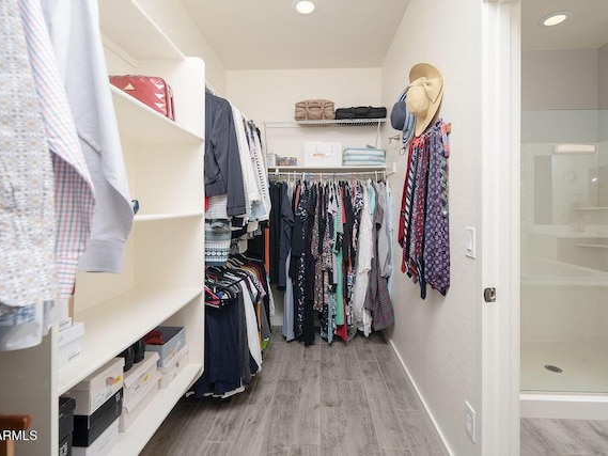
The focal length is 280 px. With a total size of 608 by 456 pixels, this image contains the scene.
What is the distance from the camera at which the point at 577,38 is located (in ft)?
7.45

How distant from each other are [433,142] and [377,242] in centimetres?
116

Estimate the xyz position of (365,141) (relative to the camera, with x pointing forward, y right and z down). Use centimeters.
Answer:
(283, 62, -87)

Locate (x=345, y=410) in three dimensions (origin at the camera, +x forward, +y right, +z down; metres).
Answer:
(1.66, 0.24, 1.08)

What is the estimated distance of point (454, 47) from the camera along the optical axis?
1.26 m

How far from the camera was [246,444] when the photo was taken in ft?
4.60

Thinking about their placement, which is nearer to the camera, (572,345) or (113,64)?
(113,64)

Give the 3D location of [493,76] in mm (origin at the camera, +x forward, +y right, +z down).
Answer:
(1023, 684, -549)

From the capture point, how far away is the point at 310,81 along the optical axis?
282 cm

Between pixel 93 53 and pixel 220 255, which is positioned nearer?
pixel 93 53

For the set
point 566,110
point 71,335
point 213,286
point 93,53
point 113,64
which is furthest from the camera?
point 566,110

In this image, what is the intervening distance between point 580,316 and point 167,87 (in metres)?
3.33

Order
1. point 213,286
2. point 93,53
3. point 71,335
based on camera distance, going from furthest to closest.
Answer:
point 213,286, point 71,335, point 93,53

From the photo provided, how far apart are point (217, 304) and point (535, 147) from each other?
2.66 metres

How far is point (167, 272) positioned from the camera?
144 centimetres

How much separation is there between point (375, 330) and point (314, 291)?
67 cm

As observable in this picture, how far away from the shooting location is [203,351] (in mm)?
1461

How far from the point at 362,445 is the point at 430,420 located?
0.39m

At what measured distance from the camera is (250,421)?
156 centimetres

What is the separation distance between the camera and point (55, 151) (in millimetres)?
431

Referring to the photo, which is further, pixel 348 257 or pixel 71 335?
pixel 348 257

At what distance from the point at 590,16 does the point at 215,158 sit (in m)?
2.79

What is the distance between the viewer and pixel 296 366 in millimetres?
2120
